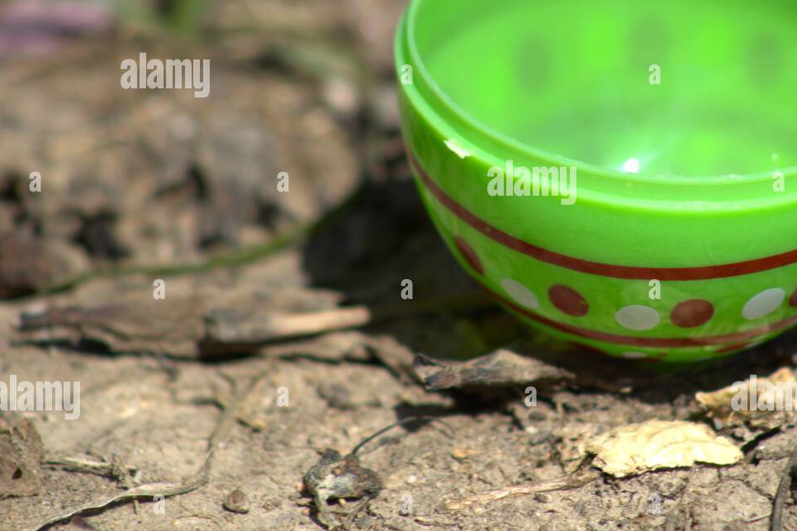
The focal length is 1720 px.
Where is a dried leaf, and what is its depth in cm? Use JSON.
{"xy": [660, 448], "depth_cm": 14.1}
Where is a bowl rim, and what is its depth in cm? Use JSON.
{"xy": [609, 177], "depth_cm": 13.0}
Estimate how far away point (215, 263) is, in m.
0.169
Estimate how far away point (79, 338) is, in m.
0.157
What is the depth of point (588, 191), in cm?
13.0
